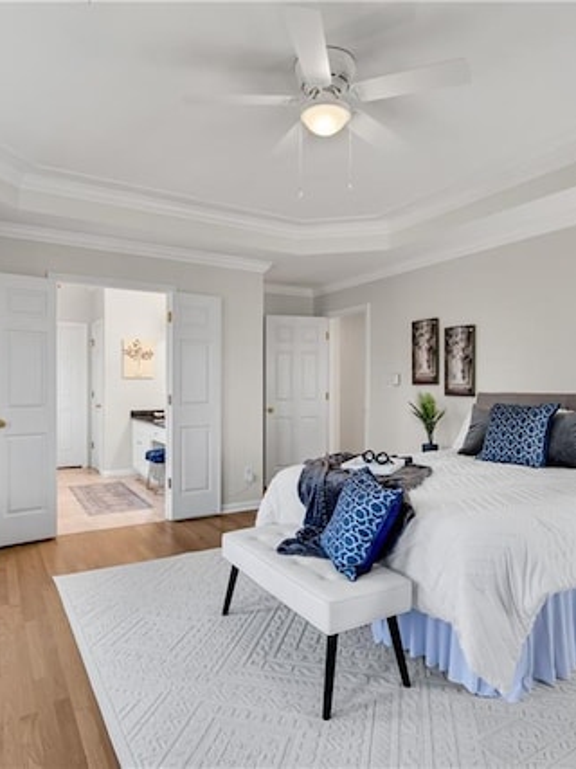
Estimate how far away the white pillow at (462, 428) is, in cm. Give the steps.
Endpoints: (472, 410), (453, 451)
Real size ≈ 35.8 cm
Size in the image = √((472 − 453)² + (451 − 410)²) = 45 px
Focal length ≈ 540 px
Distance = focal length × real size / size in the image = 540 × 35.8 / 45 = 429.6 cm
